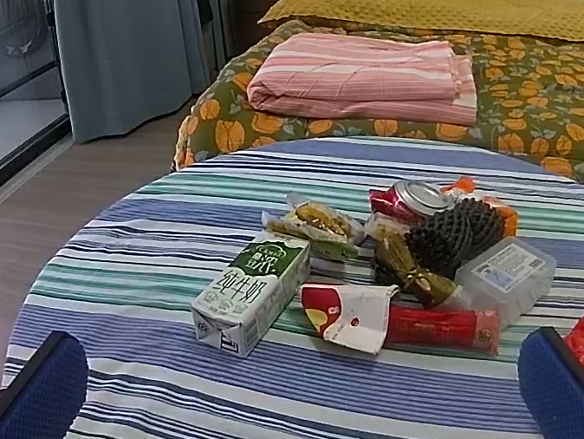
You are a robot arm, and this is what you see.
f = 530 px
Input: If the robot turns its camera a little to the right, does the can at <418, 198> move toward the middle of the view?
a: no b: yes
Output: b
Input: Once the picture is rotated 180 degrees, which would have the larger top-origin y pixel value, the red-and-white wrapper at <352, 316> or the can at <418, 198>?
a: the red-and-white wrapper b: the can
Output: b
Input: If an object sitting exactly at the photo's centre swapped places with the can at <418, 198>, which way would the can at <418, 198> move, left or right?
a: right b: left
Output: b
Input: If a horizontal line swept up the image from its bottom edge, which would it touch first, the red-and-white wrapper at <352, 316> or the can at <418, 198>?
a: the can b: the red-and-white wrapper
Output: b
